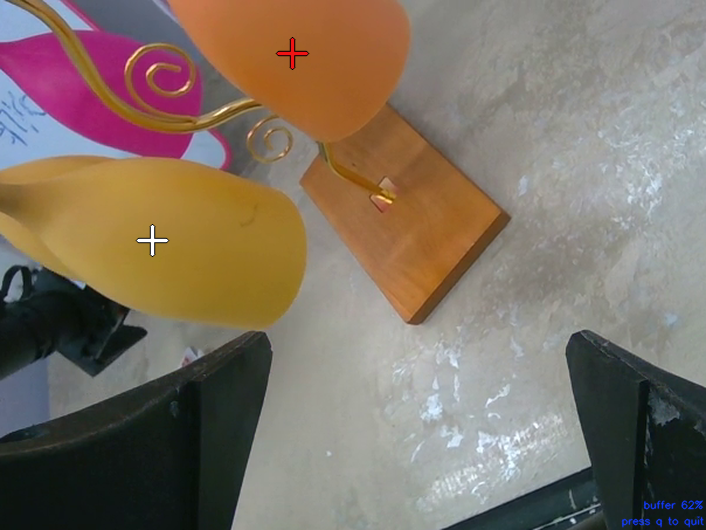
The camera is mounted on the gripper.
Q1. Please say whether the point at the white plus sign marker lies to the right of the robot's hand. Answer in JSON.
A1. {"answer": false}

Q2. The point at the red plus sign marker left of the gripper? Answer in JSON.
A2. {"answer": true}

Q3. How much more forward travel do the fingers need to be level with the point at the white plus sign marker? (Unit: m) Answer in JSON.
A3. {"answer_m": 0.067}

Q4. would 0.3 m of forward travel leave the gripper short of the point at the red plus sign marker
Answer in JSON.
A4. {"answer": false}

